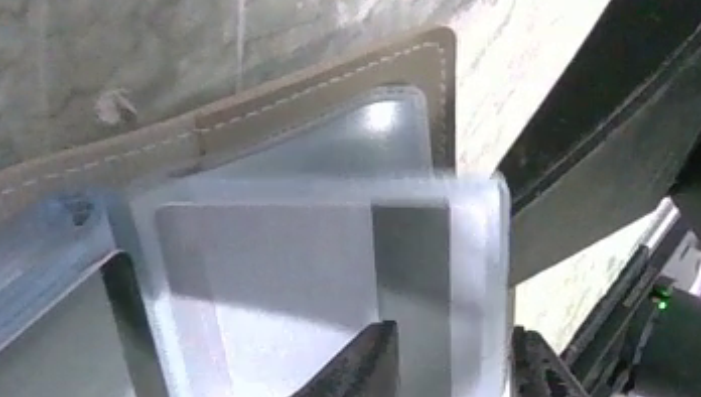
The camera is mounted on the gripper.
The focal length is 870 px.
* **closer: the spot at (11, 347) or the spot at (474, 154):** the spot at (11, 347)
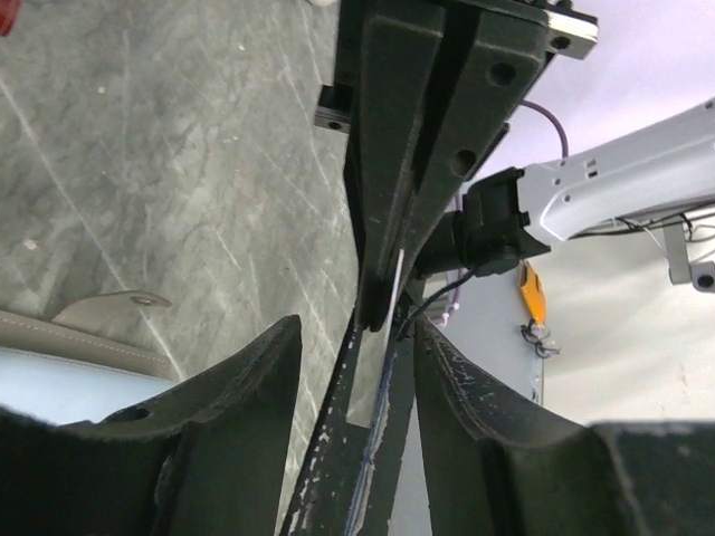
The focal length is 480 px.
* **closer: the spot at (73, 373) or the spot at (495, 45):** the spot at (495, 45)
